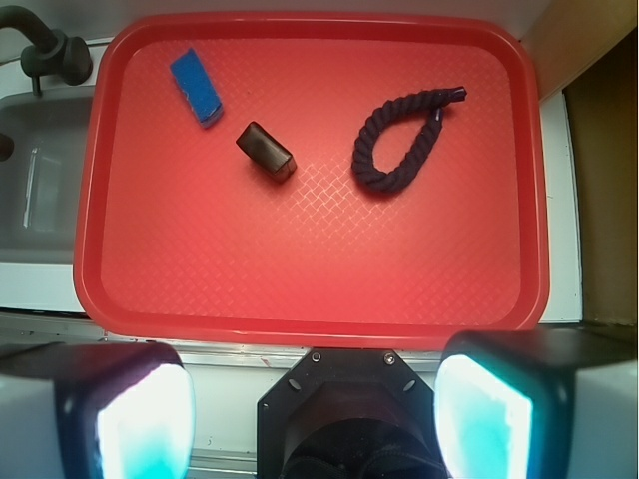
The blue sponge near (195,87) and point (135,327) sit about 0.223 metres from each other.
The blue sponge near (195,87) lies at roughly 0.297 metres from the camera.
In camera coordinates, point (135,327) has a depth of 0.281 metres.
